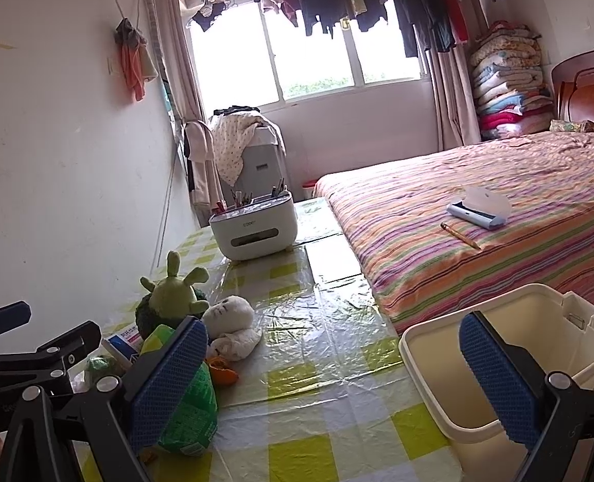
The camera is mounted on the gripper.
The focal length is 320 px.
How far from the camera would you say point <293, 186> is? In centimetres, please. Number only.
299.8

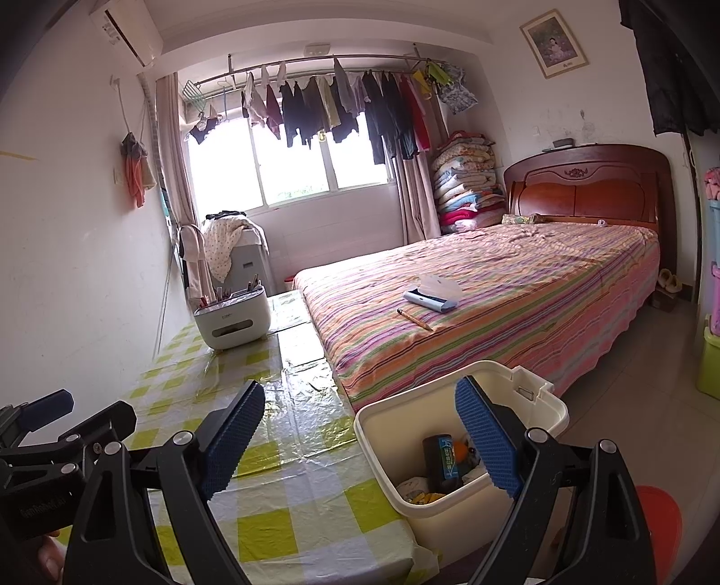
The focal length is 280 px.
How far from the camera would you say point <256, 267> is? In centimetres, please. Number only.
225.3

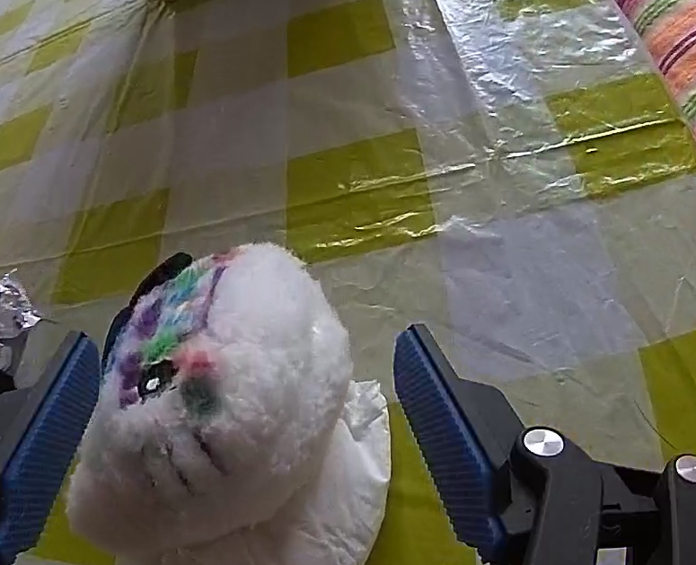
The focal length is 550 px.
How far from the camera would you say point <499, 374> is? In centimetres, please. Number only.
16.4

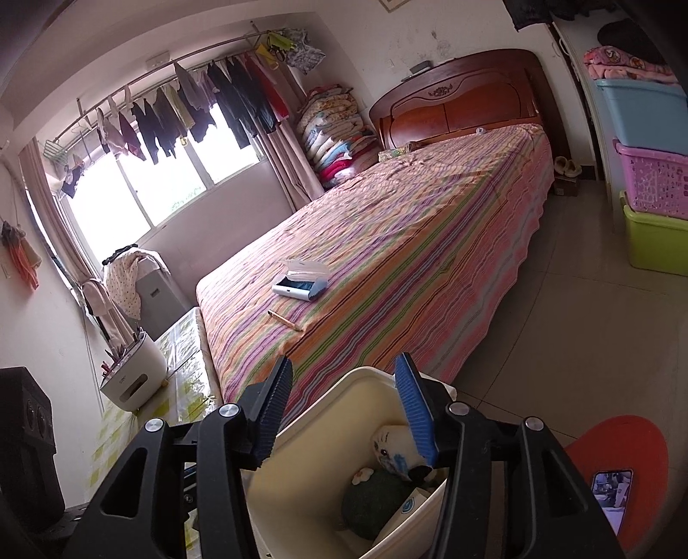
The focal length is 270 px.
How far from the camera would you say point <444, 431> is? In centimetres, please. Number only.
6.9

